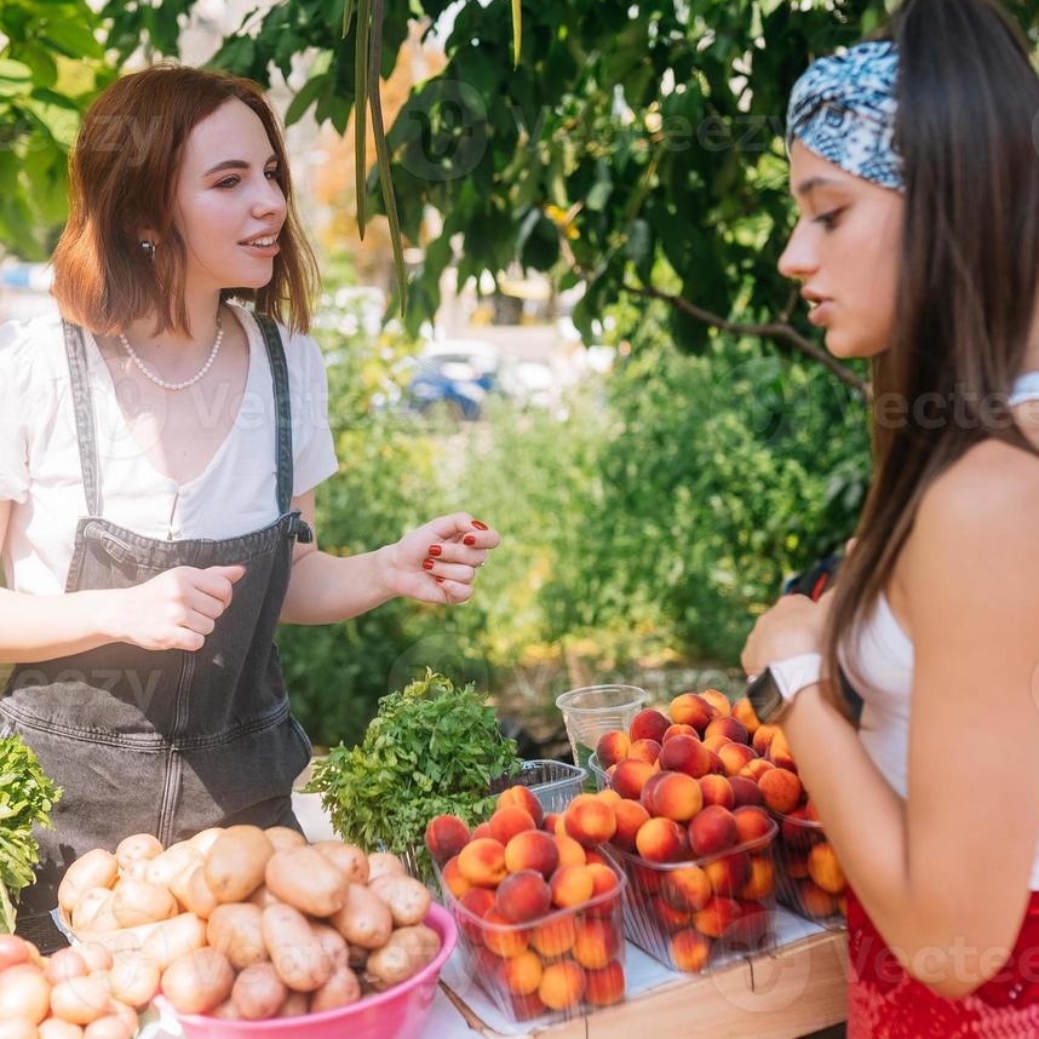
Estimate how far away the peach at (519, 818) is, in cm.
158.9
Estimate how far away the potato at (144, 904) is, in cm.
147.5
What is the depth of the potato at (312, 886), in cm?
140.3
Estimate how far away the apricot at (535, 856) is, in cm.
150.7
